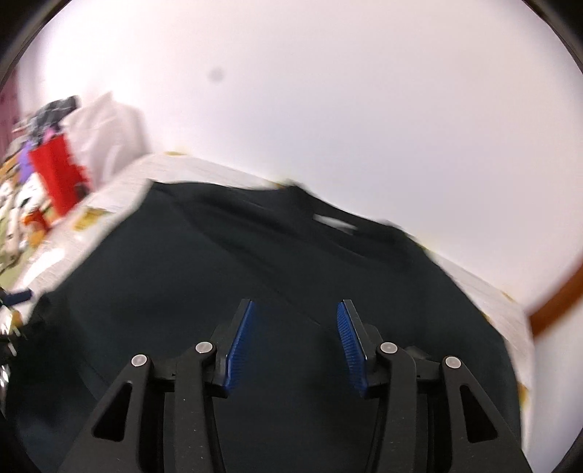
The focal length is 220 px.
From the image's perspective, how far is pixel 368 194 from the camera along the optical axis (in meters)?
0.304

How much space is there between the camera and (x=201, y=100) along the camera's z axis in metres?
0.294

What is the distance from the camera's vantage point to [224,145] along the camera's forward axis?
0.340 metres

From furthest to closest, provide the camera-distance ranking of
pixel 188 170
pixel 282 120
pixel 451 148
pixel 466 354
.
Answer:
pixel 188 170 > pixel 282 120 > pixel 451 148 > pixel 466 354

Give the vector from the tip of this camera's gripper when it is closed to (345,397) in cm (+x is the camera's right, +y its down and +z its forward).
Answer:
(4.0, 8.7, 2.2)

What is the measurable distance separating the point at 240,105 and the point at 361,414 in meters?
0.403

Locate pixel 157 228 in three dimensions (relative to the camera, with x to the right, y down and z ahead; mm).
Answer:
(-155, -20, 219)

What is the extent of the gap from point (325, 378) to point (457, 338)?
165mm

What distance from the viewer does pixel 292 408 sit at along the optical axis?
14.1cm

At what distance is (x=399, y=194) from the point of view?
11.19 inches

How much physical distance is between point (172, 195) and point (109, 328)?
0.182 metres

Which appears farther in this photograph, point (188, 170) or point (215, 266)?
point (188, 170)

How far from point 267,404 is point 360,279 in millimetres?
155

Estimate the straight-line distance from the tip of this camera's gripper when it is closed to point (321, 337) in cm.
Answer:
7.4

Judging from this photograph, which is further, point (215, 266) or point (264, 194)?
point (264, 194)

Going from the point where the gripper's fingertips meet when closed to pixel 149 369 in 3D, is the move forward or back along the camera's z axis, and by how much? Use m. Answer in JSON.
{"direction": "back", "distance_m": 0.069}

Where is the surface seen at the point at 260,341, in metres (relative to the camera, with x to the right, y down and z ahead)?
(-0.028, 0.079, 0.174)

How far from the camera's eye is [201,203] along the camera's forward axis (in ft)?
0.857

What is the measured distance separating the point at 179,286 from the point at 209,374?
14.5 cm

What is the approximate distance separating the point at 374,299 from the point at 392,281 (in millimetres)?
37

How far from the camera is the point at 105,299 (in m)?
0.158

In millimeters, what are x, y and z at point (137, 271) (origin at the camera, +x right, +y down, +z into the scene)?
(-158, 25, 185)

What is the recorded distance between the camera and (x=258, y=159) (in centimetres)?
33.6

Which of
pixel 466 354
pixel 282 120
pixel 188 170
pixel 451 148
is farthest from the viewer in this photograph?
pixel 188 170

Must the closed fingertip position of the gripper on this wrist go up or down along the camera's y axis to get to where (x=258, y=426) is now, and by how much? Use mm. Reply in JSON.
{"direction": "down", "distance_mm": 99}

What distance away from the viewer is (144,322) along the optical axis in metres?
0.161

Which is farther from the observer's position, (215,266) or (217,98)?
(217,98)
